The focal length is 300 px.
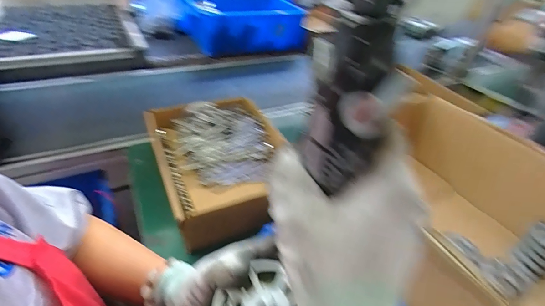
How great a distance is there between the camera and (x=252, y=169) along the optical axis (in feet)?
2.19

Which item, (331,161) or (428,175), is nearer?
(331,161)

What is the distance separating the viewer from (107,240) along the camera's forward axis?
345 millimetres

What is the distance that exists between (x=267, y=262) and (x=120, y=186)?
26.58 inches

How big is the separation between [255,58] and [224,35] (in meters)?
0.17

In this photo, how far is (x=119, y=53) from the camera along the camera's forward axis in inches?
48.74

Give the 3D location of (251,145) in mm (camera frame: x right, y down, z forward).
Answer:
(-50, -18, 700)

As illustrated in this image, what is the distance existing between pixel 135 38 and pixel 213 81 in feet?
1.29

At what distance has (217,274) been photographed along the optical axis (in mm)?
233

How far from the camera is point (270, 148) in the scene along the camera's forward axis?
692mm

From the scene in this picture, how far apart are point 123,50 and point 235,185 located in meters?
0.97

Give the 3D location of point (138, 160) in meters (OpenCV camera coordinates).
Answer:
(-0.335, 0.020, 0.737)

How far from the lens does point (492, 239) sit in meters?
0.61

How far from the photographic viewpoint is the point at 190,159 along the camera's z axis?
25.46 inches

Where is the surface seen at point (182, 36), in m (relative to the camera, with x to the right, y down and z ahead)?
(-0.441, -0.569, 1.437)

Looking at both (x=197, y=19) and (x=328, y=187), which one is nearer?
(x=328, y=187)

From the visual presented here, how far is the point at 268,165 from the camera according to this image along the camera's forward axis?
2.202 ft

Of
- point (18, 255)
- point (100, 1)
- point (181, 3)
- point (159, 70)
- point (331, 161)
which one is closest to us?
point (331, 161)

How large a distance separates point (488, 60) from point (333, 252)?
5.897 ft

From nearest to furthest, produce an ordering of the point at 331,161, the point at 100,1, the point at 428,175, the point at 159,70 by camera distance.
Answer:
the point at 331,161, the point at 428,175, the point at 159,70, the point at 100,1

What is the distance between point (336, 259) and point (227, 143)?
1.909ft

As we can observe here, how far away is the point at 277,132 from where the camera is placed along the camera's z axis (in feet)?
2.38

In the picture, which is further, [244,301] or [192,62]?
[192,62]
